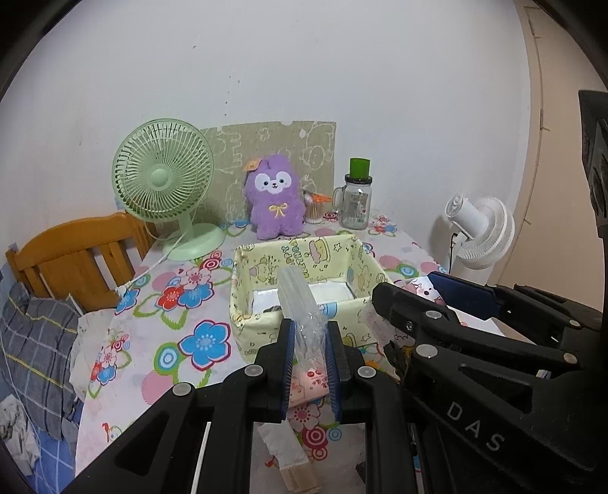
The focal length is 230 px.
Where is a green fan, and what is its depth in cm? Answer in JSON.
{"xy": [163, 165], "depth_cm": 33.9}
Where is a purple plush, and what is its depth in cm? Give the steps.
Position in the image: (273, 186)
Opposite edges: (251, 202), (299, 192)
Size in the image = √((299 − 251)² + (202 − 192)²) = 49 px
Actual size ≈ 12.4 cm
Distance from the camera = focal length × actual size ÷ size in the image = 230 × 12.4 ÷ 49 = 58.2 cm
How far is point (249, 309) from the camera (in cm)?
34.7
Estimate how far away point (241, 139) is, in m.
0.546
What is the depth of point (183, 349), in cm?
30.0
